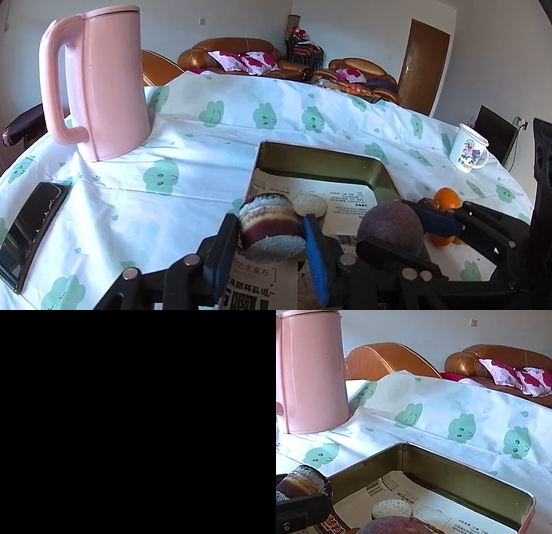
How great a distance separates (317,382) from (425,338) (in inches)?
93.78

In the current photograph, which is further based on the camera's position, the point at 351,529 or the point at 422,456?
the point at 422,456

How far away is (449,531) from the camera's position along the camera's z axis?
19.4 centimetres

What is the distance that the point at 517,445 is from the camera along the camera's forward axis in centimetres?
34.3

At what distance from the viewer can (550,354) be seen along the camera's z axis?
11.157ft

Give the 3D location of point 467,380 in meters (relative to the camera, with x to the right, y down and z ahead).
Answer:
(0.333, -0.268, 1.496)

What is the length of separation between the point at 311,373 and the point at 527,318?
3.560 metres

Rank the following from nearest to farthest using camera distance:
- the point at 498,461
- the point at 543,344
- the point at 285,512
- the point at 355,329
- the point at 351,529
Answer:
1. the point at 285,512
2. the point at 351,529
3. the point at 498,461
4. the point at 355,329
5. the point at 543,344

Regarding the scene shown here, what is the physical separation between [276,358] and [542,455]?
43.6 centimetres

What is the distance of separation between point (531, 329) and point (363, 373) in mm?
2820

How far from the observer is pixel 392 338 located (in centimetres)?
241.8

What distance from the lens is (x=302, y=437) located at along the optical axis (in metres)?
0.364

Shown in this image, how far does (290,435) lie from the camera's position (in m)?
0.372

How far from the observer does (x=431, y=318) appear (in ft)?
8.256

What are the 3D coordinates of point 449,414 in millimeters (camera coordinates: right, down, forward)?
(59, -14, 405)

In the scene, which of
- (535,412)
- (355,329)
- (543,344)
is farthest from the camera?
(543,344)

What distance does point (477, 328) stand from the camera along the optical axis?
279.4 cm

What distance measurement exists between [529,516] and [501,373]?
2.411m

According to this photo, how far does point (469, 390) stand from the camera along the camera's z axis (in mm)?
432

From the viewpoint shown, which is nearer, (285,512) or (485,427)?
(285,512)

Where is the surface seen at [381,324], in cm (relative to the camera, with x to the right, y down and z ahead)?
(-30.8, -100.9, 231.8)

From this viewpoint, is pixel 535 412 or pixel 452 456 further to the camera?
pixel 535 412

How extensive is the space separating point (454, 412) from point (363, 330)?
2139 millimetres
